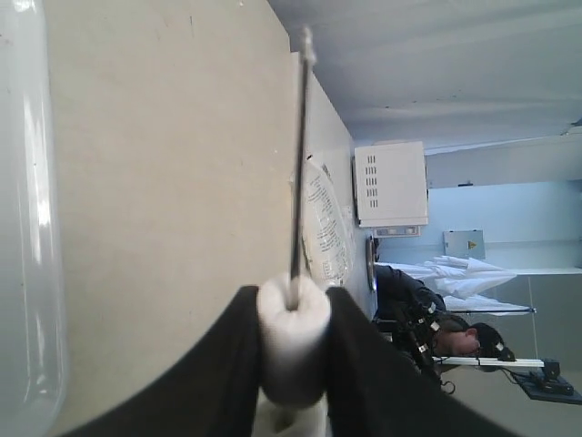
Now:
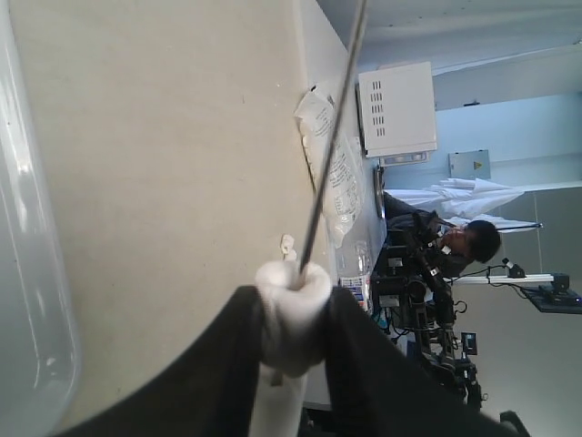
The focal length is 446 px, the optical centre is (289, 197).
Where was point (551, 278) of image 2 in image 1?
[541, 363]
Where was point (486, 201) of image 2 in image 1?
[479, 281]
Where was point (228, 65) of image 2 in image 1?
[231, 131]
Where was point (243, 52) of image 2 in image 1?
[245, 120]
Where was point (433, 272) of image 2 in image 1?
[421, 349]
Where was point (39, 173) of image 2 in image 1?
[54, 209]
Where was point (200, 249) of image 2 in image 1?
[188, 297]
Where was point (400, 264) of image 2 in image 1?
[390, 339]
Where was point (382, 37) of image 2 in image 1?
[379, 117]
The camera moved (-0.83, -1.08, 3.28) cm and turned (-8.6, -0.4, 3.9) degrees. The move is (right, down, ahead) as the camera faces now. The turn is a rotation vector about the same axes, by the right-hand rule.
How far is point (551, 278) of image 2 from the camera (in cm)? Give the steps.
Match in image 1: (541, 363)
Lens distortion: small
Corrected for the turn = (541, 363) rotated by (8.6, 0.4, -3.9) degrees = (543, 274)
Disparity in x = 543 - 551 = -8 px, too small to triangulate
Depth by eye ≈ 170.6 cm
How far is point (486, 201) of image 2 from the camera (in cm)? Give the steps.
Match in image 1: (479, 281)
Lens distortion: small
Corrected for the turn = (479, 281) rotated by (8.6, 0.4, -3.9) degrees = (483, 200)
Disparity in x = 483 - 486 = -3 px, too small to triangulate
Depth by eye ≈ 351.1 cm
